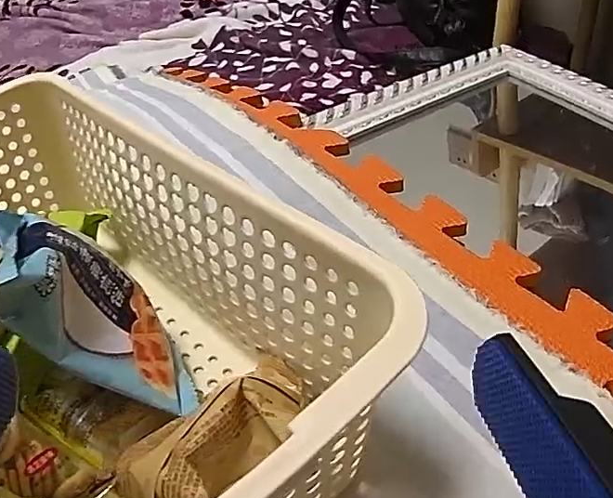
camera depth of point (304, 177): 389 millimetres
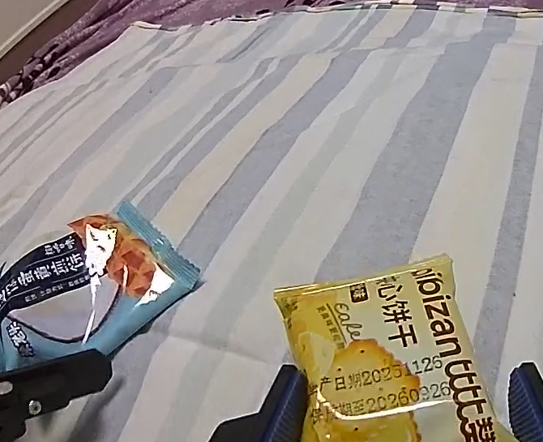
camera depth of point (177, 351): 200 millimetres
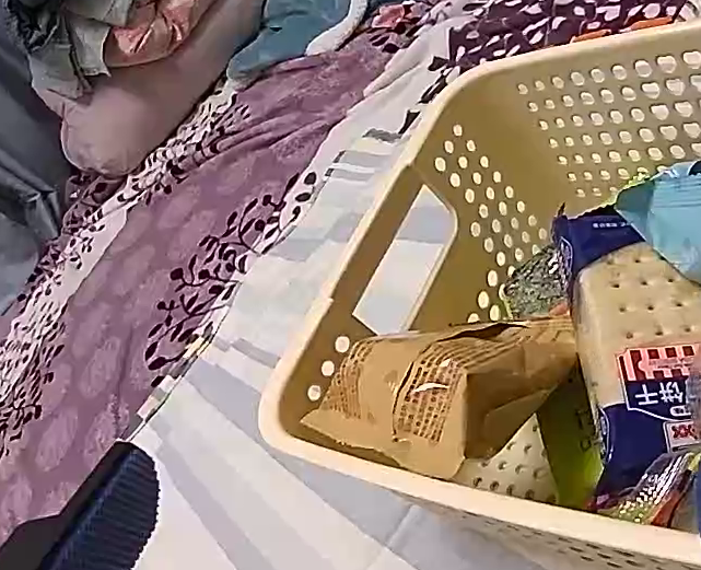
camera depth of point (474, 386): 188 millimetres
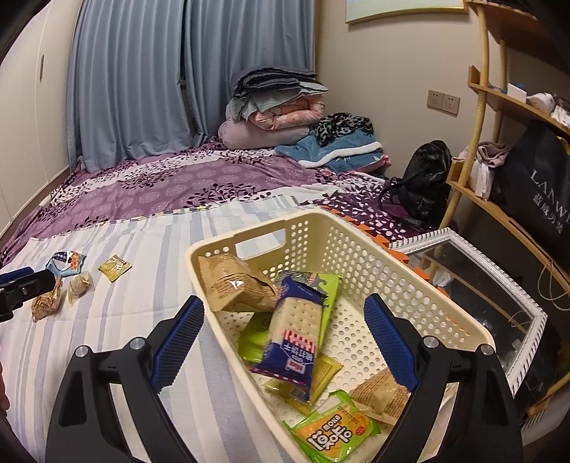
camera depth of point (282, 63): 1364 millimetres
